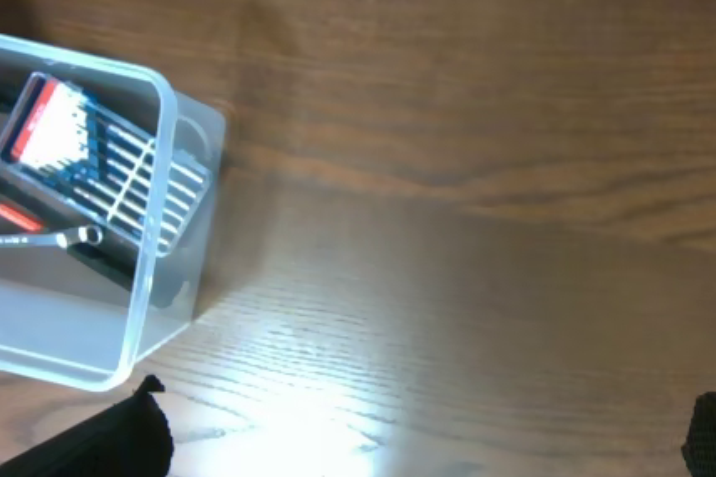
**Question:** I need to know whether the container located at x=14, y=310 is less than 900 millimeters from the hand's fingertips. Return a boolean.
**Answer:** true

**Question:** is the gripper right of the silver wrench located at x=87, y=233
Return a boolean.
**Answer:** true

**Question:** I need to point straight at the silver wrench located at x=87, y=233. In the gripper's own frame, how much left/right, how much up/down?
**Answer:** left: 243 millimeters / down: 86 millimeters

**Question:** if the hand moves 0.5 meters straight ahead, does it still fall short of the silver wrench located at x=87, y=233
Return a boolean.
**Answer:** false

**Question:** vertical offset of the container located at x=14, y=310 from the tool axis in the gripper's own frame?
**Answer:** down: 150 millimeters

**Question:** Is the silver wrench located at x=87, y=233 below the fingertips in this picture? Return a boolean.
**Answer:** false

